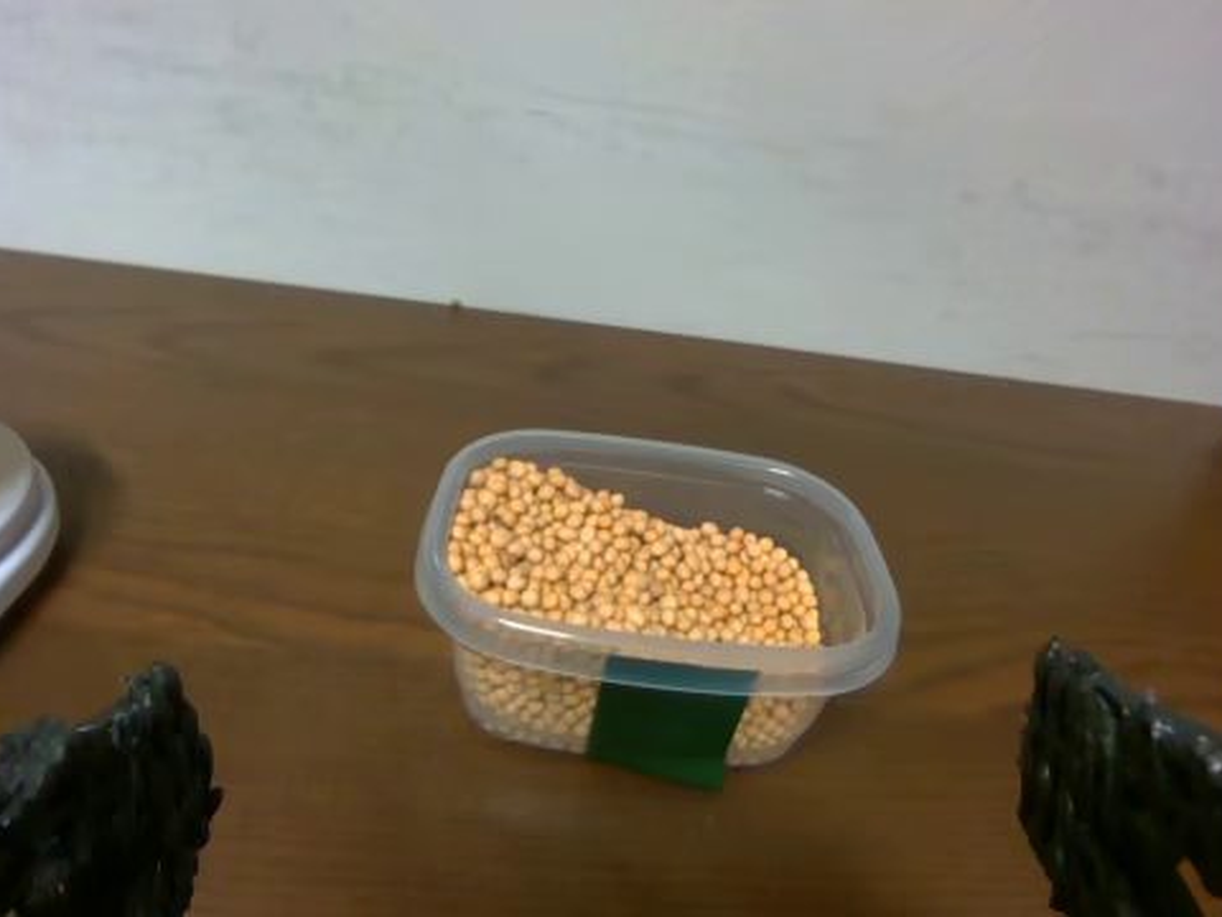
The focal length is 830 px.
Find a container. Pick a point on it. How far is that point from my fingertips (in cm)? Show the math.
Where the fingertips would meet: pixel (591, 758), depth ~ 9.5 cm
Container: pixel (535, 663), depth ~ 24.0 cm
Ahead = object depth - fingertip depth = 24.0 - 9.5 = 14.5 cm
Right of the fingertips ~ -1.6 cm
Down from the fingertips ~ 2.6 cm
Straight-line distance = sqrt(ahead**2 + right**2 + down**2) = sqrt(14.5**2 + (-1.6)**2 + 2.6**2) = 14.8 cm
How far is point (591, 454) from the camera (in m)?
0.324
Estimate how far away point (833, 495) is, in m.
0.318
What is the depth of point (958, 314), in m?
0.618
